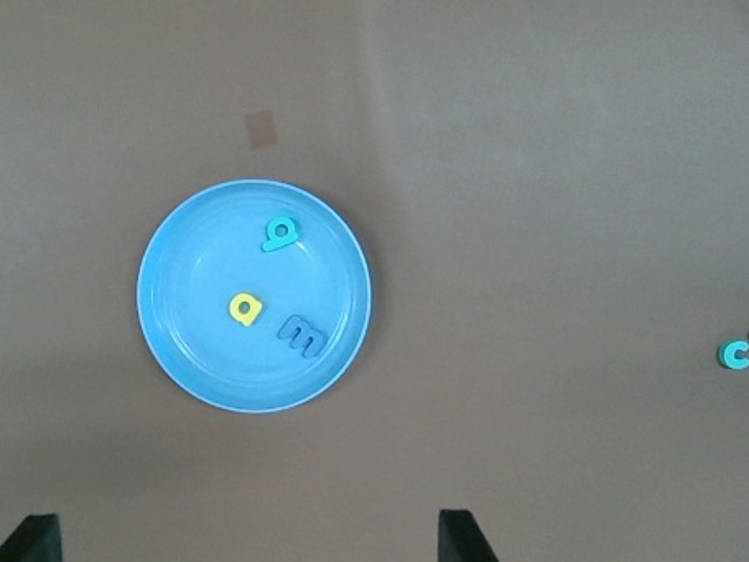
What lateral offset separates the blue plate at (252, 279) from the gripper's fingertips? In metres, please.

left by 0.026

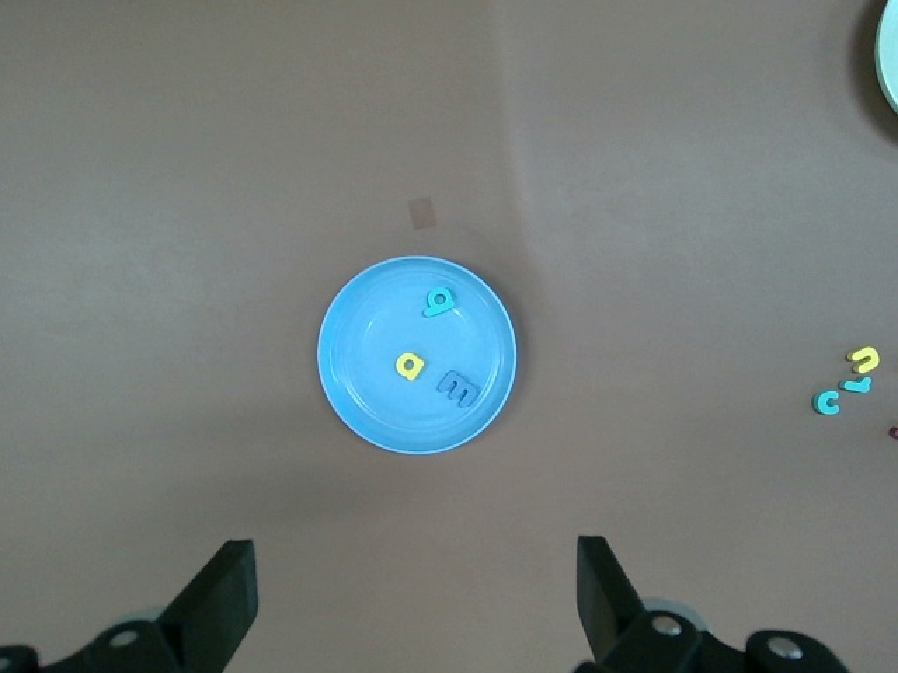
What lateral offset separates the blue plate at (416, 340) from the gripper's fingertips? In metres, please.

left by 0.028

